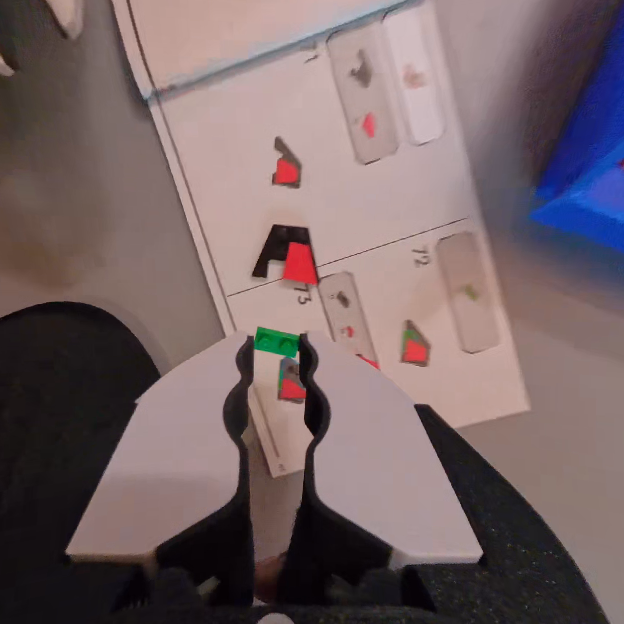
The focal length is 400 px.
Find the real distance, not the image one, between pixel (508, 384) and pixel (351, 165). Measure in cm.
approx. 12.4 centimetres
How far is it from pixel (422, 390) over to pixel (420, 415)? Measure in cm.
approx. 10.7 centimetres
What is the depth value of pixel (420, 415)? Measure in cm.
approx. 9.0 centimetres
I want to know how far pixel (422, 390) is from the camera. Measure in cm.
approx. 19.2 centimetres
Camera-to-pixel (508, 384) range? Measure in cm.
approx. 19.3 centimetres
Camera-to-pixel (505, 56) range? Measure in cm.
approx. 19.2 centimetres
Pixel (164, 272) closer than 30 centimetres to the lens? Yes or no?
yes
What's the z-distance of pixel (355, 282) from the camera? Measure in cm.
approx. 19.1 centimetres
